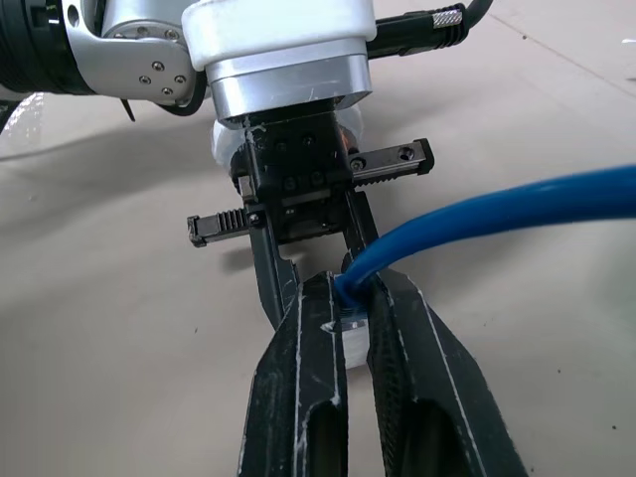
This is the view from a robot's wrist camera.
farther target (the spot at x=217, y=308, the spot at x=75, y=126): the spot at x=75, y=126
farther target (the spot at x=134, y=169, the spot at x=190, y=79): the spot at x=134, y=169
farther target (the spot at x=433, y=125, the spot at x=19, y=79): the spot at x=433, y=125
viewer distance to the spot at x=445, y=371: 62 mm
